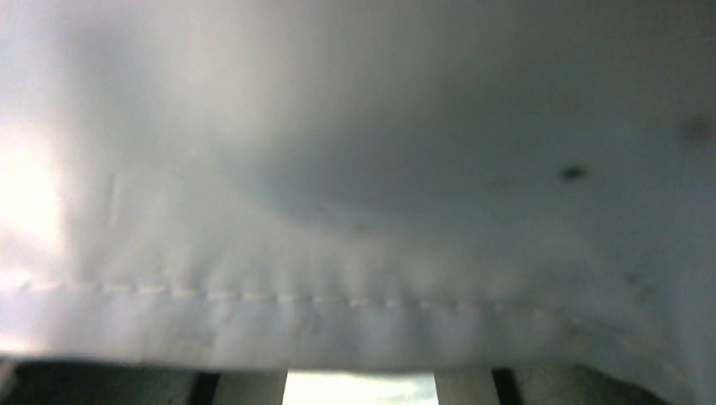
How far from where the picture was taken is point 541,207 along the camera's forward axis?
0.227 ft

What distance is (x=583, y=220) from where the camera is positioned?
0.07 m

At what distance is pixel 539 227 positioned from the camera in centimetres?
6.9

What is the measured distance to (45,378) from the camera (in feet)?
0.11

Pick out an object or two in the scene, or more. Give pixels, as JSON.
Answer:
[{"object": "stitched hem", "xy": [254, 295]}]
